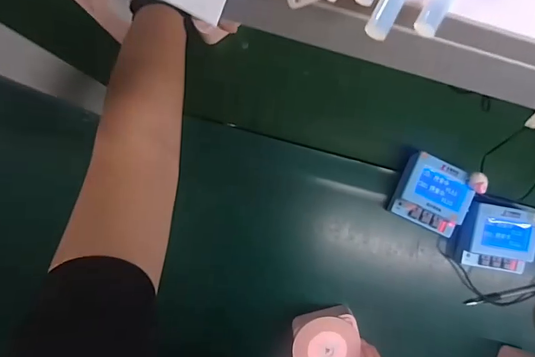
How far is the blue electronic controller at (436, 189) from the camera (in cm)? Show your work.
Opposite edges: (400, 178), (468, 210)
Physical span ≈ 11.5 cm
Span in pixels = √((468 - 400)² + (210 - 178)²) = 75 px
Focal length ≈ 370 px
Distance = focal length × physical span / span in pixels = 370 × 11.5 / 75 = 56.7 cm
